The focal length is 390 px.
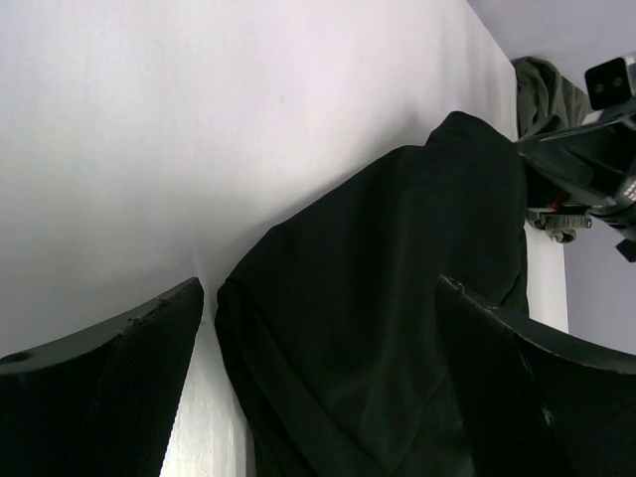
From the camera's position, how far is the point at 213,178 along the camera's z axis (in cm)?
16.6

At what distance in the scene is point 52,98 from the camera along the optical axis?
124 millimetres

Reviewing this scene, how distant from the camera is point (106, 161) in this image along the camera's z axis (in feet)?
0.44

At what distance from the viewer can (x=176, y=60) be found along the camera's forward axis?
158 mm

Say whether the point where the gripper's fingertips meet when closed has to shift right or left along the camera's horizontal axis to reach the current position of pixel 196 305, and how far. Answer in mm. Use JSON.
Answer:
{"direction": "left", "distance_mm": 44}

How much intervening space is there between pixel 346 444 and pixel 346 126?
175mm

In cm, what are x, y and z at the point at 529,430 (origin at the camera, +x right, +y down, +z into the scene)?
(4.6, 4.1, 8.4)

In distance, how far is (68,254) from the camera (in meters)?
0.12

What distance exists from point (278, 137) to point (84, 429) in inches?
5.98

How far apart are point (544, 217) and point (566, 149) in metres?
0.25

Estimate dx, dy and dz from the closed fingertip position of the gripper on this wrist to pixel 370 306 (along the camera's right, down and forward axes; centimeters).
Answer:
(2.6, 1.3, 3.2)

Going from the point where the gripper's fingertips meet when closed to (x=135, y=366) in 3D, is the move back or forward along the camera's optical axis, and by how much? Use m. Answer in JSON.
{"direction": "back", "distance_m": 0.051}

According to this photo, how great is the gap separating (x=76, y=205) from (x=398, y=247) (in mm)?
137

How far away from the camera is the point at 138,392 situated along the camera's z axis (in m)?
0.10

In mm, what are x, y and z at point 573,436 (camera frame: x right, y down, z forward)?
(46, 35, 69)

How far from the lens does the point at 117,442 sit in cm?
9.0

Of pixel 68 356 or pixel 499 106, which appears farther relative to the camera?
pixel 499 106

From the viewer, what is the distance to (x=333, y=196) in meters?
0.21

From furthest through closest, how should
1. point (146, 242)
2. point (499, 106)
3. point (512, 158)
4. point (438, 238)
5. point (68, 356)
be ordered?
point (499, 106) > point (512, 158) > point (438, 238) > point (146, 242) > point (68, 356)

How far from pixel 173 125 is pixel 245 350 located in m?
0.10

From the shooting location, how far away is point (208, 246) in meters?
0.16

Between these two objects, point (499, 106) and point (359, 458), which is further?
point (499, 106)

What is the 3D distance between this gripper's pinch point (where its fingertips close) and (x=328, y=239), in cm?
4.5

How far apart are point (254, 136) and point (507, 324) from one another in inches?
5.40

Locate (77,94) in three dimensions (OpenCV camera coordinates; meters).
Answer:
(-0.081, -0.049, 0.130)

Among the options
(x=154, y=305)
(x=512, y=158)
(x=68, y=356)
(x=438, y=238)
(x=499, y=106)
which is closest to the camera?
(x=68, y=356)

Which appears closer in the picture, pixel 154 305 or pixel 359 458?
pixel 154 305
